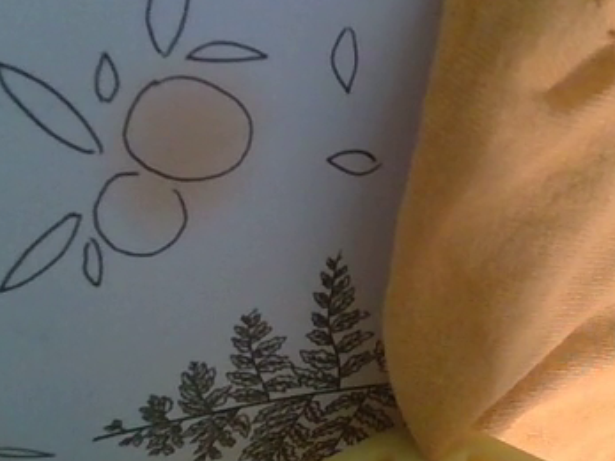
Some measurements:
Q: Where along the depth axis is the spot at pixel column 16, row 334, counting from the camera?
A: 7.4 cm from the camera.
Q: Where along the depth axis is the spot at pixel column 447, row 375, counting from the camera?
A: 9.3 cm from the camera.
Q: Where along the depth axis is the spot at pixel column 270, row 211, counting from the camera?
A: 7.9 cm from the camera.
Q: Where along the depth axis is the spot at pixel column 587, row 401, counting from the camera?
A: 11.7 cm from the camera.
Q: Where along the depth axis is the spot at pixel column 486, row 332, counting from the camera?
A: 9.3 cm from the camera.
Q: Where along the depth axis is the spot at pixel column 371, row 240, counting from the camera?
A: 8.7 cm from the camera.
